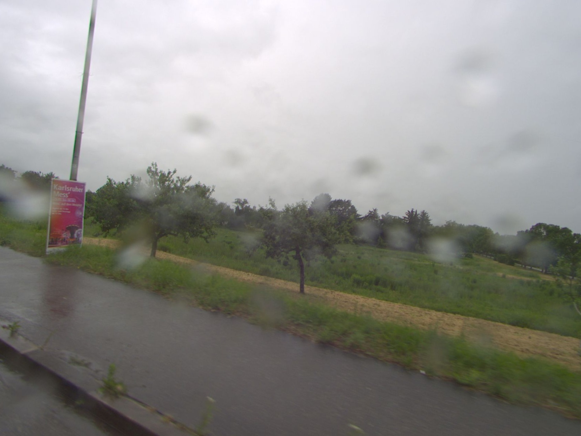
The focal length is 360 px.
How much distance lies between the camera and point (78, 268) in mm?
6828

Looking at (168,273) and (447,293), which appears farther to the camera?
(447,293)

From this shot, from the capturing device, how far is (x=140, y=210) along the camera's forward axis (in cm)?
2207

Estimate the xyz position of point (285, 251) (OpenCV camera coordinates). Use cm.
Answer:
(-27, 171, 1889)

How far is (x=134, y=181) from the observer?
2251 centimetres

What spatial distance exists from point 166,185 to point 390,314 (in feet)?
52.1

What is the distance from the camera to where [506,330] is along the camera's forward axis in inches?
783

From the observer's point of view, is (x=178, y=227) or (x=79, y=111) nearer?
(x=79, y=111)

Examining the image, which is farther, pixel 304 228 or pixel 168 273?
pixel 304 228

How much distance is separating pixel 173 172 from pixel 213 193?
3429mm

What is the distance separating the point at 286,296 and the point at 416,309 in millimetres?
10272

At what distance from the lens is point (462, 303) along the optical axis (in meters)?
27.8

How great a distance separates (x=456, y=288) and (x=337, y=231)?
65.2 ft

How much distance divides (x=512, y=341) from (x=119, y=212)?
21.3m

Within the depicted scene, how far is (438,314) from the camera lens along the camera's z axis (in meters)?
22.9

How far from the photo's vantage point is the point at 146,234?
76.9 ft

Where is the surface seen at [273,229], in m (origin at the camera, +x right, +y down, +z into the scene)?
(-0.93, 0.57, 18.78)

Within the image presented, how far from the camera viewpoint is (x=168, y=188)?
77.6 ft

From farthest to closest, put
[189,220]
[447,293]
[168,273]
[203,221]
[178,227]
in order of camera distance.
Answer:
1. [447,293]
2. [178,227]
3. [203,221]
4. [189,220]
5. [168,273]

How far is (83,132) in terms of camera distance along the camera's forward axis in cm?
803

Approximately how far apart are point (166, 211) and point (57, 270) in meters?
16.7

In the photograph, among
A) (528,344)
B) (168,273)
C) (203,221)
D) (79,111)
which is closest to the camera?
(168,273)

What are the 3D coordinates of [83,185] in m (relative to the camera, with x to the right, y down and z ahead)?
(-4.74, -0.70, 8.11)
